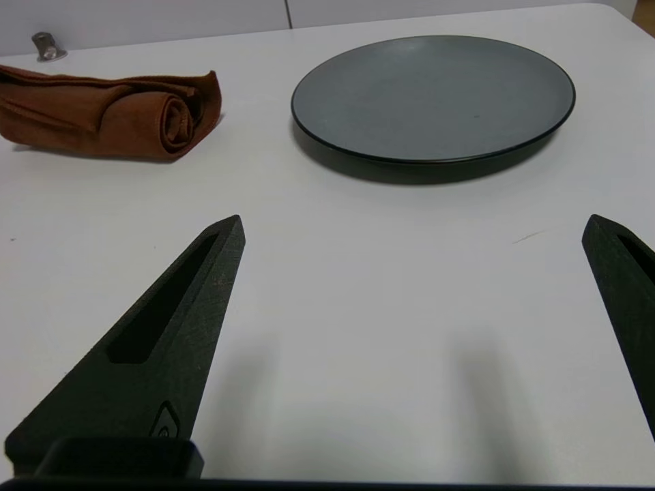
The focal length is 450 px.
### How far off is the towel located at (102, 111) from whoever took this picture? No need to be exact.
364 millimeters.

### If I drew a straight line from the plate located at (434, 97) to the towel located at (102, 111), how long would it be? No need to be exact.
272 millimeters.

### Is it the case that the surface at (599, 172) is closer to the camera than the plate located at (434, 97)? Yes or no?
Yes.

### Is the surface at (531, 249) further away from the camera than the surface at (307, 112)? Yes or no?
No.

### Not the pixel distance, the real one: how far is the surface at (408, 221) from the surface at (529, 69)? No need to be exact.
213 millimeters.

